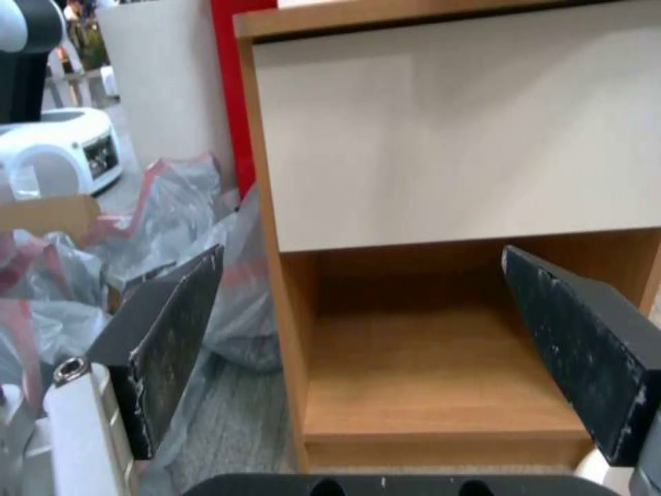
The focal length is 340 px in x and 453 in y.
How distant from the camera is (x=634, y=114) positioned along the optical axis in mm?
274

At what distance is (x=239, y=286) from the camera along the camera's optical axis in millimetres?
558

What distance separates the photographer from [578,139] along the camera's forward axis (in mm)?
286

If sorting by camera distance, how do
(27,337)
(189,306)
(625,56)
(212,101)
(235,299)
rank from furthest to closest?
(212,101)
(235,299)
(27,337)
(625,56)
(189,306)

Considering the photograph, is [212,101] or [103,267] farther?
[212,101]

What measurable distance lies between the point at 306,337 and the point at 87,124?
4.266 ft

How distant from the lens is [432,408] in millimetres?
455

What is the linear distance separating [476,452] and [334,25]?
16.90 inches

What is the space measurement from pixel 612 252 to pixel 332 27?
14.55 inches

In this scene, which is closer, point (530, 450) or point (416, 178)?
point (416, 178)

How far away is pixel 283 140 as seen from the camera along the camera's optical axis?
0.30m

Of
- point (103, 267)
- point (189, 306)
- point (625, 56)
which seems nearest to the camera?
point (189, 306)

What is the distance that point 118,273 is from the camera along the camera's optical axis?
71.7 cm

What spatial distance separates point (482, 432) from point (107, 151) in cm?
154.2

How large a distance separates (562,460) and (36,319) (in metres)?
0.68

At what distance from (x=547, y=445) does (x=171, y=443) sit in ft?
1.56

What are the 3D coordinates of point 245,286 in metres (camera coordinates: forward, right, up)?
(0.561, -0.143, -0.046)

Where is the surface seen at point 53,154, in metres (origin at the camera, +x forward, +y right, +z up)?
(1.164, -0.974, 0.249)

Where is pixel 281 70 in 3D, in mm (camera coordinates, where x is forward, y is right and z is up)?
(275, -41, 110)

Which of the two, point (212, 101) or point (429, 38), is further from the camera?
point (212, 101)

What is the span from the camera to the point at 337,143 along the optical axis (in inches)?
11.73

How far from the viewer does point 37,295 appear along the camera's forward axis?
53.9 centimetres

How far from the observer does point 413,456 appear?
0.46 meters
